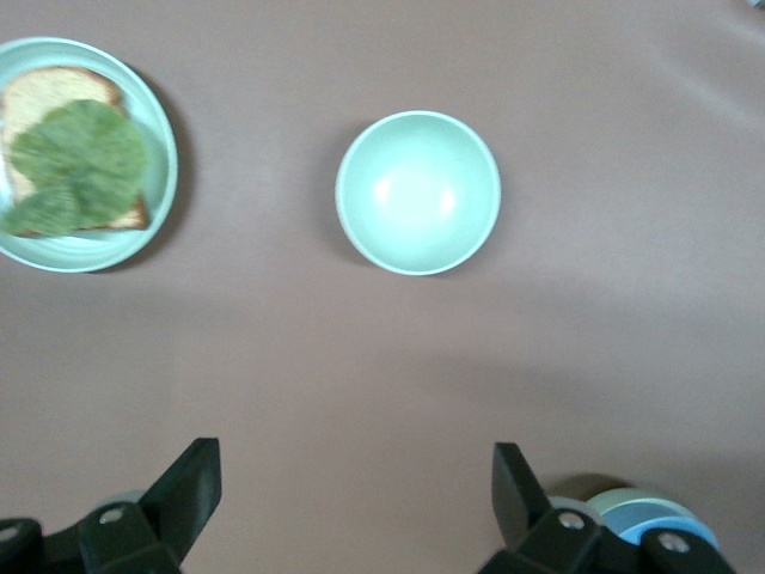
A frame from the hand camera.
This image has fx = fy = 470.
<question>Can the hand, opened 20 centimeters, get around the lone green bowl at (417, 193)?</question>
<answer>Yes.</answer>
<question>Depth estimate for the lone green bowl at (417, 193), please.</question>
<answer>The lone green bowl at (417, 193) sits about 0.43 meters away.</answer>
